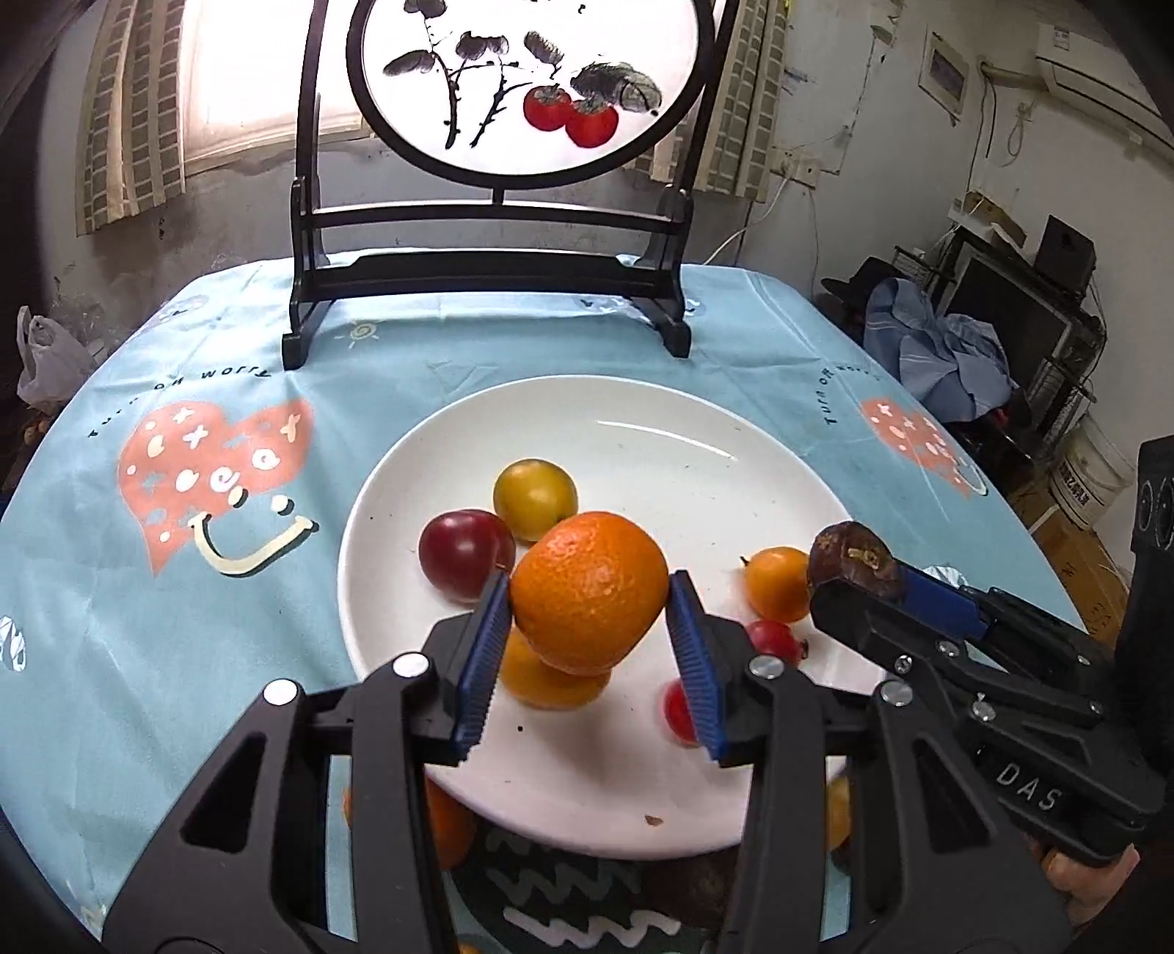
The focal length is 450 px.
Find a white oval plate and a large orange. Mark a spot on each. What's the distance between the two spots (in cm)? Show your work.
White oval plate: pixel (596, 780), depth ≈ 13.6 cm
Large orange: pixel (588, 588), depth ≈ 10.4 cm
Offset across the image ≈ 8.7 cm
Depth offset = 13.6 - 10.4 = 3.2 cm
Total distance = sqrt(offset across the image^2 + depth offset^2) = sqrt(8.7^2 + 3.2^2) = 9.3 cm
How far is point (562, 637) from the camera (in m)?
0.104
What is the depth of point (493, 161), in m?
0.310
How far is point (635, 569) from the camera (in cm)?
11.1
